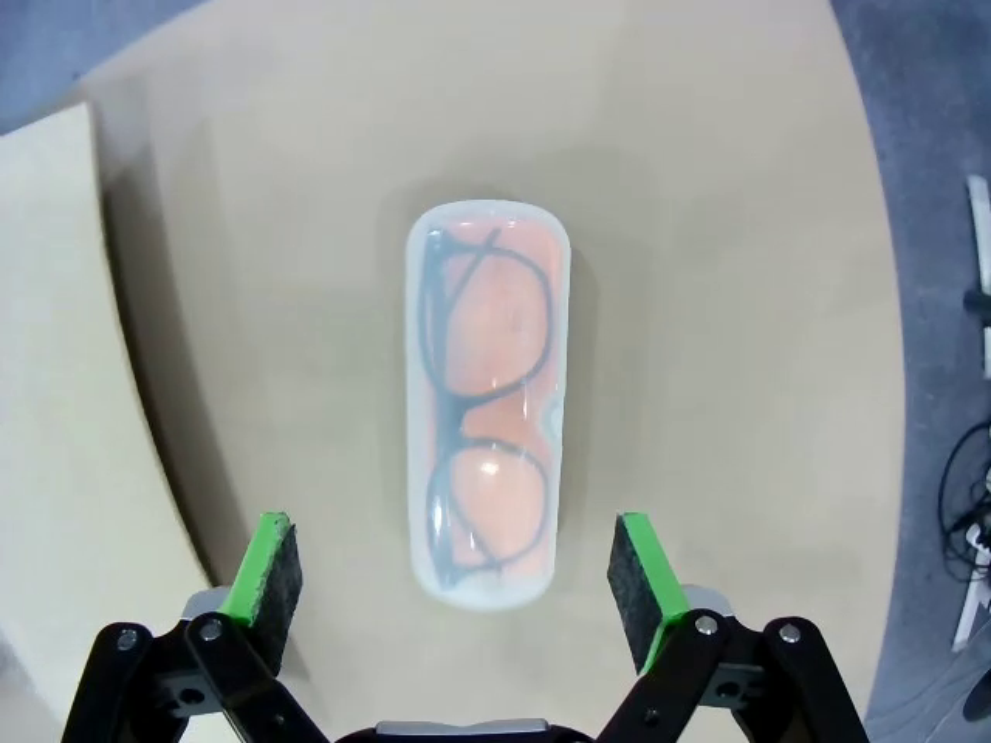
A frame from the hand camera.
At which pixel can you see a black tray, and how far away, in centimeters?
not visible
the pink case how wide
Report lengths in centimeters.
~6.7 cm
